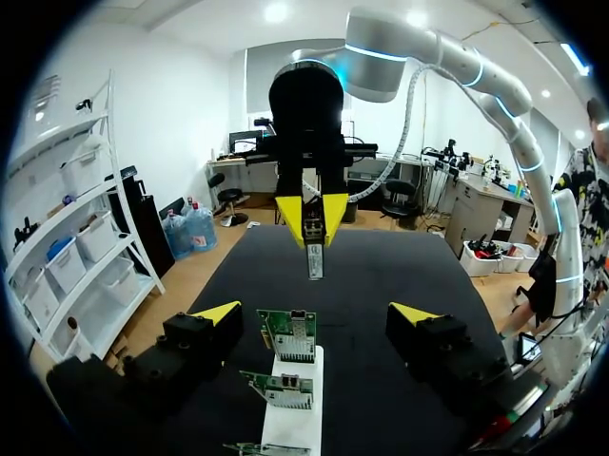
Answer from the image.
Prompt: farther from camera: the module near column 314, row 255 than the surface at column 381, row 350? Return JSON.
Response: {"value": false}

